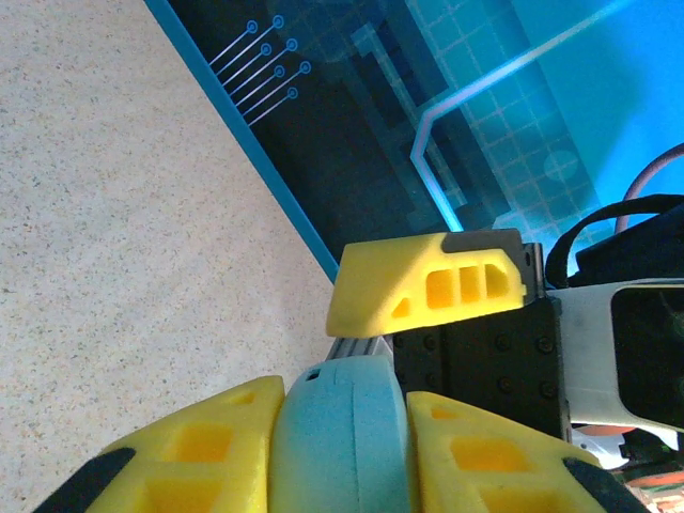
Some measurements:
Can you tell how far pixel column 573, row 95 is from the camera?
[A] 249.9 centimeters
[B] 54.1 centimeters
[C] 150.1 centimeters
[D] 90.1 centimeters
B
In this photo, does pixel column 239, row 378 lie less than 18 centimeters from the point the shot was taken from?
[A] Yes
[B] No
B
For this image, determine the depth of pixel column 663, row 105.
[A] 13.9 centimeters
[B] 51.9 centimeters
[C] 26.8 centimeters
B
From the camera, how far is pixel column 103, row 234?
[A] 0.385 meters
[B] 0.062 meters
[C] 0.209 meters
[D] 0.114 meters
A
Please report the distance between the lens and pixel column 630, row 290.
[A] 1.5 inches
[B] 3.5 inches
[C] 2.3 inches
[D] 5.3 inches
D
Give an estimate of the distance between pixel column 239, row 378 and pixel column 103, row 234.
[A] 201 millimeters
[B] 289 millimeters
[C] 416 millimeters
A
